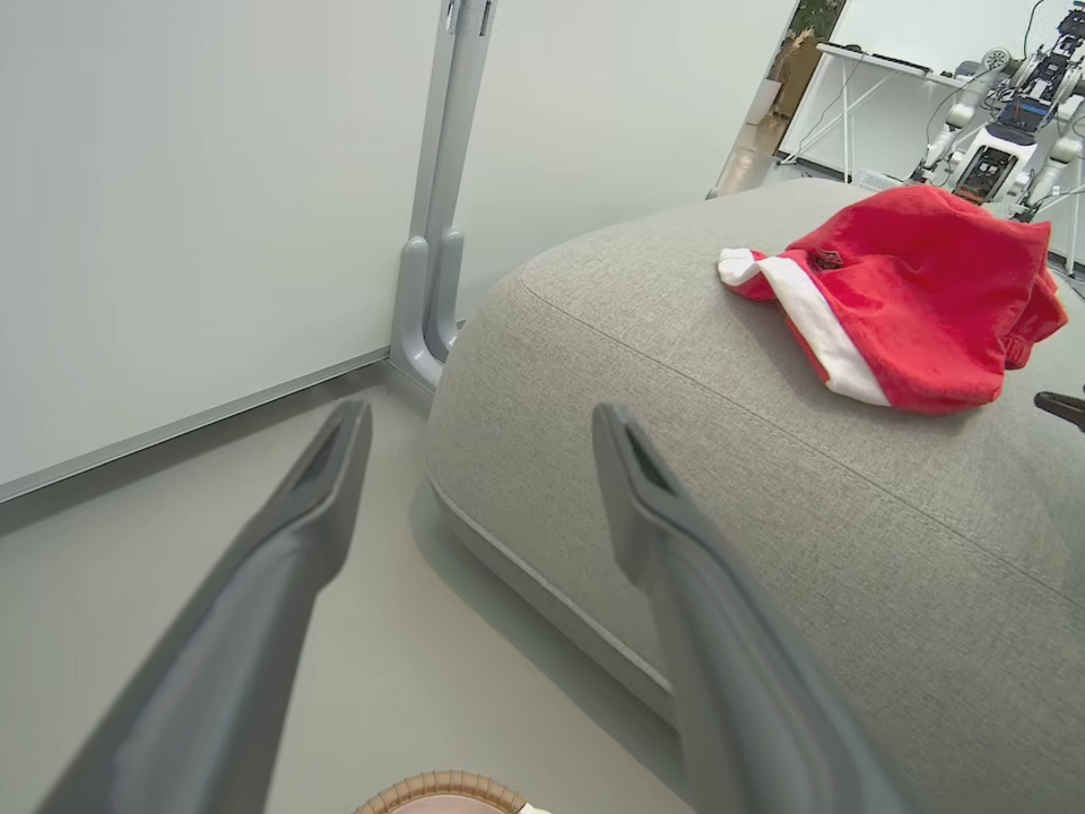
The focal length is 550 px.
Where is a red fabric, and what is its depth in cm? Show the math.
Position in the image: (940, 286)
Endpoints: (882, 192), (1008, 368)
Size in the image = √((1008 − 882)² + (368 − 192)²) = 216 px
True size ≈ 13.2 cm
Depth = focal length × true size ÷ size in the image = 550 × 13.2 ÷ 216 = 33.6 cm
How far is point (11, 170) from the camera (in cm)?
35.7
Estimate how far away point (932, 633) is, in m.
0.28
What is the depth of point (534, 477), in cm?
42.3
